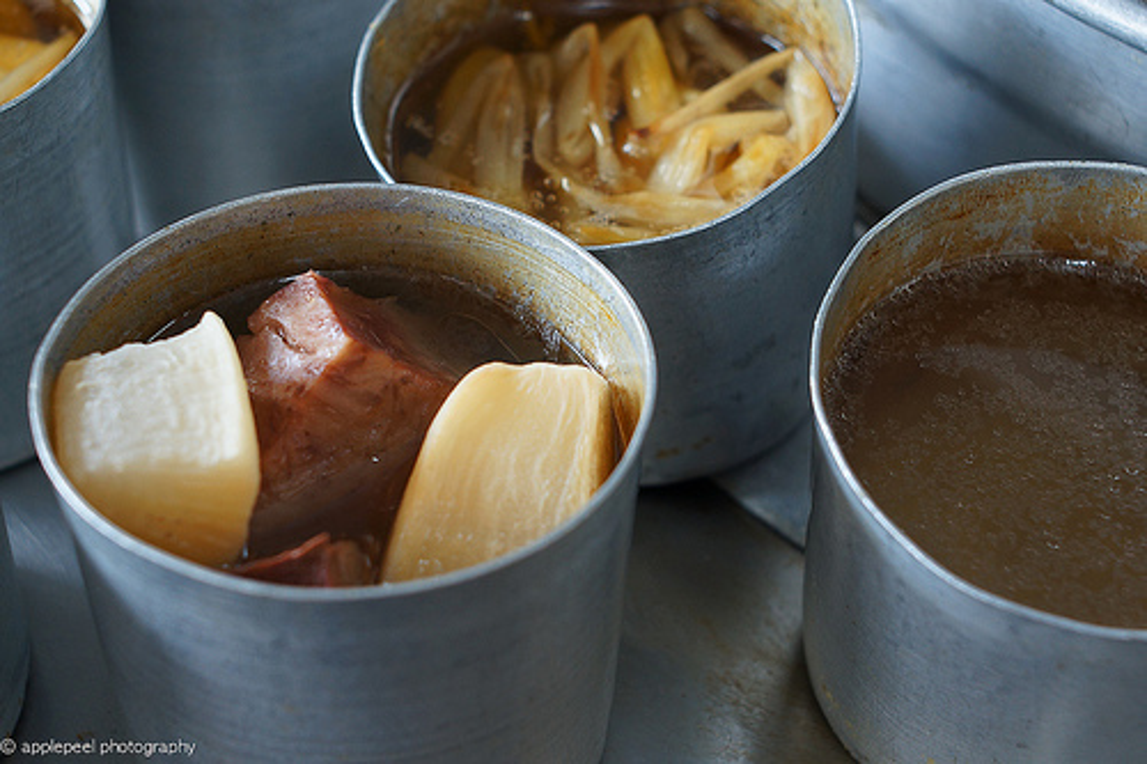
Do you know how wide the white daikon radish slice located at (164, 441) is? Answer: Best guess: 3.4 cm.
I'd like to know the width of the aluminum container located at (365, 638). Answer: It measures about 9.8 cm.
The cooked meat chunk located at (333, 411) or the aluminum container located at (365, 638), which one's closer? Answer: The aluminum container, I think.
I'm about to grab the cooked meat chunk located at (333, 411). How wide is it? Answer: Somewhere near 4.5 cm.
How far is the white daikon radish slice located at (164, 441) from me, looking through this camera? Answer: 35.9 cm or so.
